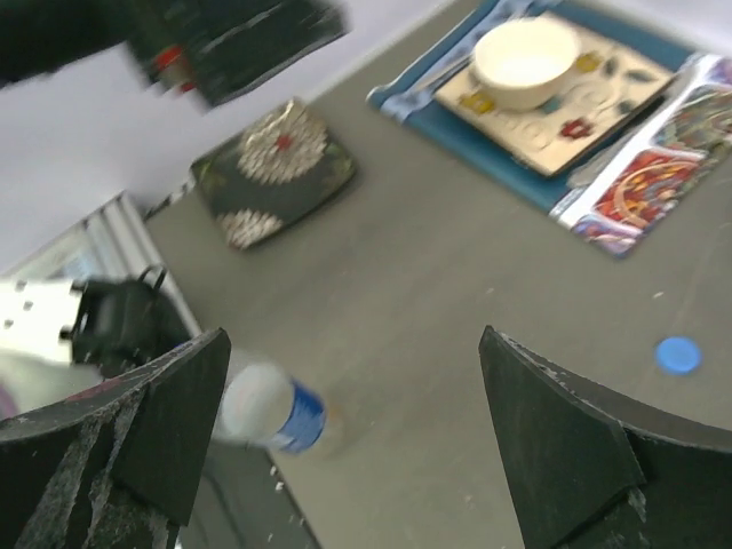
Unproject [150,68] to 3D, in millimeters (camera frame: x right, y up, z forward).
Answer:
(-95, 93, 196)

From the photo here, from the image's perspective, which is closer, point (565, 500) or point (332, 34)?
point (565, 500)

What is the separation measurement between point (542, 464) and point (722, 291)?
443 millimetres

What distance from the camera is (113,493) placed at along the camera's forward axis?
80 millimetres

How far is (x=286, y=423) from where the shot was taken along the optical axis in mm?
324

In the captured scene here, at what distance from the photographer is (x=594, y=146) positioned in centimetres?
50.5

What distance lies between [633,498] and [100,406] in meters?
0.092

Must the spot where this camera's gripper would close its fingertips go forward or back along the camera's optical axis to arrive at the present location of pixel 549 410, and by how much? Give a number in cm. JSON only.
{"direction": "back", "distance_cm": 5.2}

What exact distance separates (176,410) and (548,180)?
50.0 centimetres

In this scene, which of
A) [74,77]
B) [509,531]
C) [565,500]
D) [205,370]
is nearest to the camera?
[565,500]

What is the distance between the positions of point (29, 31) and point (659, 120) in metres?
0.595

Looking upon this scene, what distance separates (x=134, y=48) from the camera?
0.622 feet

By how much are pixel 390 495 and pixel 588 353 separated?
230mm

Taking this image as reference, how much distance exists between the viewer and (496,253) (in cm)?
49.6

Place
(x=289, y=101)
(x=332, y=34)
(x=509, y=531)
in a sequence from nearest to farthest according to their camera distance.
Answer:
(x=332, y=34) < (x=509, y=531) < (x=289, y=101)

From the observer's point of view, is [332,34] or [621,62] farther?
[621,62]

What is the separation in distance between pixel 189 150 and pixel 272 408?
20.73 inches

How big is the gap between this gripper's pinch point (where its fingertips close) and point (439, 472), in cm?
31.5

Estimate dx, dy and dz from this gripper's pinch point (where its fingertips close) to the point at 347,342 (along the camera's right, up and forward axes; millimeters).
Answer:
(-17, -50, 342)

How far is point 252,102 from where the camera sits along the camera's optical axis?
693 mm

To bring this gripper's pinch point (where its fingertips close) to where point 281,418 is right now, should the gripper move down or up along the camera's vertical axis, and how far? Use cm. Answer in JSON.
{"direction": "down", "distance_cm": 7.9}

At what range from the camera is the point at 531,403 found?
10.7 centimetres

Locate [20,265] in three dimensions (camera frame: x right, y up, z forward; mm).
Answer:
(-517, 19, 662)

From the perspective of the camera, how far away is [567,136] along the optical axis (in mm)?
525

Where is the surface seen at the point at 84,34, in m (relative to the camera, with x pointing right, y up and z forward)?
(-0.122, 0.105, 0.192)

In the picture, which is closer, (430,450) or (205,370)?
(205,370)

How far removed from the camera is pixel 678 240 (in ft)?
1.492
